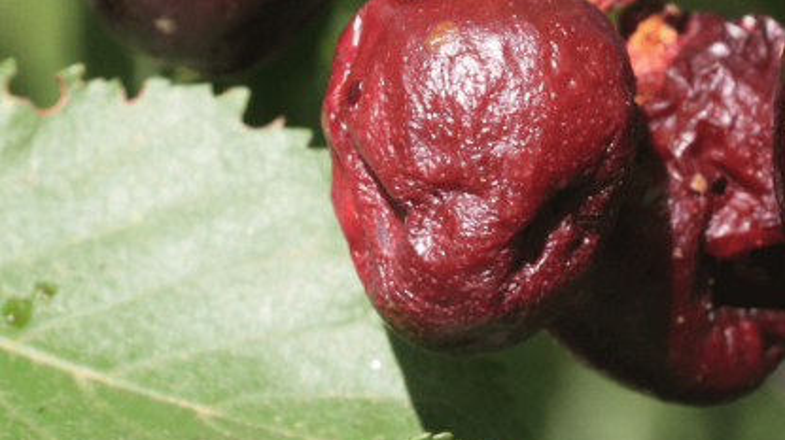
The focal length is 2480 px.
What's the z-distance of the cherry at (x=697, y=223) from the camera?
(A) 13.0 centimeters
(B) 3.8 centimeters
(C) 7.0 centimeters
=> (A)
